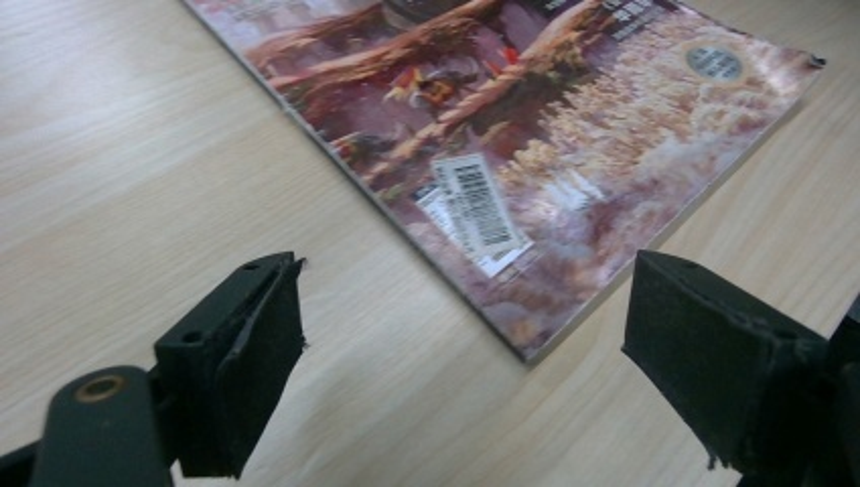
Width-wise, the white barcode sticker near x=485, y=232 comes in at 19 millimetres.
The colourful magazine near x=536, y=124 has a depth from the camera of 169 millimetres.
Straight-line distance, the white barcode sticker near x=485, y=232 to the colourful magazine near x=536, y=124: 54 millimetres.
